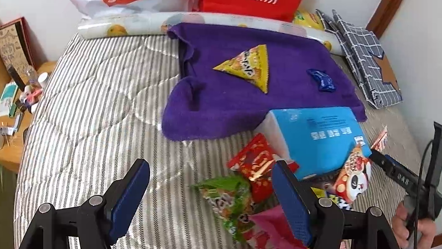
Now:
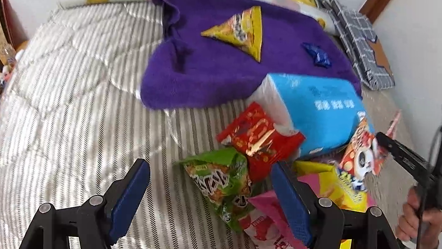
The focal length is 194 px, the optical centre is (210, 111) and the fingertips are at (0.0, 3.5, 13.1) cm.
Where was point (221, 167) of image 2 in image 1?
[227, 191]
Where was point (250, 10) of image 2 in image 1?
[256, 48]
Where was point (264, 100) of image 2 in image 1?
[267, 132]
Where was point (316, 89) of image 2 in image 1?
[314, 120]
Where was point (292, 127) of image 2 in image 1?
[289, 157]
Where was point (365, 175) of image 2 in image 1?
[357, 195]
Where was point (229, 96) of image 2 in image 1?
[238, 127]
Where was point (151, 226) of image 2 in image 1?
[171, 237]
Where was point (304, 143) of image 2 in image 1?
[298, 171]
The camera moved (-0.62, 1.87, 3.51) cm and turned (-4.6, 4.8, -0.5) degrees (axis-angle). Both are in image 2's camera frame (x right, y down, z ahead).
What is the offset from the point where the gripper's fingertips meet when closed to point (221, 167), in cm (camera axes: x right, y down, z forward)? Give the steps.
Match in image 1: (227, 191)
Lens distortion: too large to triangulate
Estimated depth ≈ 13.9 cm
Right of the camera = (x - centre x) × depth / focal length = (221 - 210) × 13.9 / 194 = 0.8 cm
Down from the camera = (y - centre y) × depth / focal length = (167 - 111) × 13.9 / 194 = 4.0 cm
Offset = (right, down, depth) - fingertips = (0.8, 4.0, 13.9) - (0.0, 3.5, 13.1) = (0.8, 0.5, 0.8) cm
If I closed now, would that point be between the fingertips? maybe
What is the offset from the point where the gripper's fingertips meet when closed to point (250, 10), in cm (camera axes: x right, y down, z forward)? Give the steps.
Match in image 1: (256, 48)
Lens distortion: too large to triangulate
Estimated depth ≈ 22.2 cm
Right of the camera ≈ 5.1 cm
Down from the camera ≈ -13.0 cm
Offset = (right, down, depth) - fingertips = (5.1, -13.0, 22.2) - (0.0, 3.5, 13.1) = (5.1, -16.5, 9.1) cm
If I closed now, would that point be between the fingertips? no
